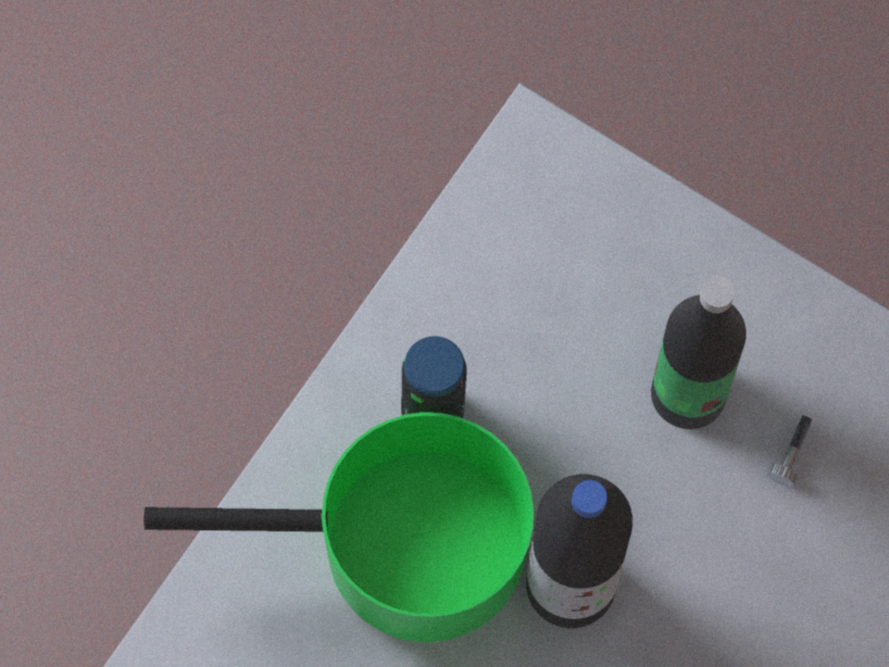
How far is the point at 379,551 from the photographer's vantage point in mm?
3138

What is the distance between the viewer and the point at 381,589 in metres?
3.12

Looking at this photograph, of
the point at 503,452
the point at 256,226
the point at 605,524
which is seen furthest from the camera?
the point at 256,226

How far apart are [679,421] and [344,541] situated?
35.0 centimetres

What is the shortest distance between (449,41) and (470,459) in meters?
1.09

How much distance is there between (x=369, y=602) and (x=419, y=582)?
0.12m

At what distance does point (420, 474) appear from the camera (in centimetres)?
316.4

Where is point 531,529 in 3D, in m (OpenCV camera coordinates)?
(0.082, 0.185, 3.033)

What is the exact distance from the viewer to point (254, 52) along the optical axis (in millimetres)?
4122

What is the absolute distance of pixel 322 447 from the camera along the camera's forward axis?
317.5 centimetres

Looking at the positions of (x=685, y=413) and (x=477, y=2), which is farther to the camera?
(x=477, y=2)

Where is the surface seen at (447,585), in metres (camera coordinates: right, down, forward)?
(0.003, 0.244, 3.128)

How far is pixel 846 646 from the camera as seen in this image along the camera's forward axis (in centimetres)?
311.9

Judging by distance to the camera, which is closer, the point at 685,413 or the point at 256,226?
the point at 685,413

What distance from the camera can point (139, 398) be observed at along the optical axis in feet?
13.02

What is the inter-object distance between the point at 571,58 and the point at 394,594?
119.0 cm

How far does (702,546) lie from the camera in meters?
3.15

